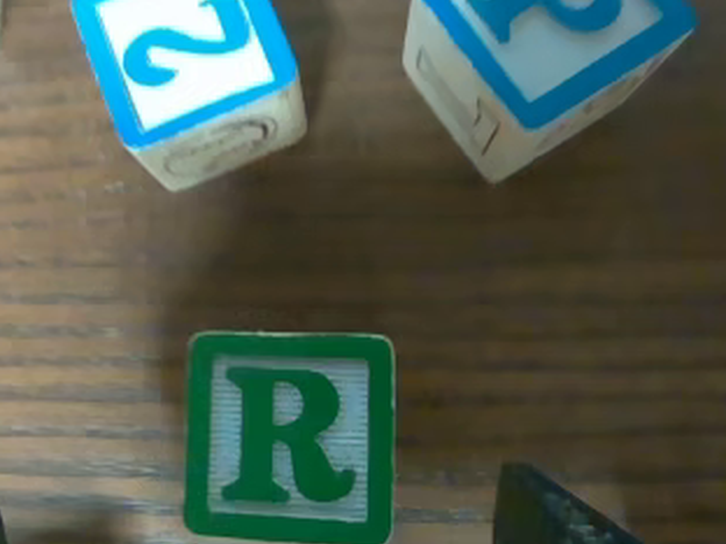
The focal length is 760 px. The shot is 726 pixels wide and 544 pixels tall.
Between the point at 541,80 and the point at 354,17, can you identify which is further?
the point at 354,17

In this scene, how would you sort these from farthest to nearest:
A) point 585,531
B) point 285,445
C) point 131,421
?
point 131,421 → point 285,445 → point 585,531

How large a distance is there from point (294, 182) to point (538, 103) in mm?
49

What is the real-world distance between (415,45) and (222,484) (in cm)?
8.0

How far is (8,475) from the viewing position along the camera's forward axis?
5.34 inches

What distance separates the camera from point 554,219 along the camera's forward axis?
0.145 m

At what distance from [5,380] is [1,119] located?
54 millimetres

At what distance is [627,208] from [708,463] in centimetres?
4.6

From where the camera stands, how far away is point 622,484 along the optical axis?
0.138 m

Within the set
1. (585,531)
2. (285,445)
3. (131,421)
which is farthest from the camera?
(131,421)

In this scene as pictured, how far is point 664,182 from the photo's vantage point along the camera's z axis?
5.75 inches

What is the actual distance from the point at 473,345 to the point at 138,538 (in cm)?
7.1

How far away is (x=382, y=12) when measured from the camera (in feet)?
0.491

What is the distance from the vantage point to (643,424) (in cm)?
14.0

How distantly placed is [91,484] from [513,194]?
95 millimetres

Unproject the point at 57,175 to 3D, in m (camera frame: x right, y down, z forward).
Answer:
(-0.061, -0.020, 0.144)

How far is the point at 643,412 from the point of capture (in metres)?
0.140

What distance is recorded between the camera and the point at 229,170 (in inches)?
5.69

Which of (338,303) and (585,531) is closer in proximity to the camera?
(585,531)

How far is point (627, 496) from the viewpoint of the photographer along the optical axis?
0.453ft

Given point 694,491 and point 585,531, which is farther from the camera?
point 694,491

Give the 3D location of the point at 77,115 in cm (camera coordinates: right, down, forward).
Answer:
(-5.8, -3.2, 14.6)

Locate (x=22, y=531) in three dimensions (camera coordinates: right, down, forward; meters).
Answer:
(-0.064, 0.050, 0.134)
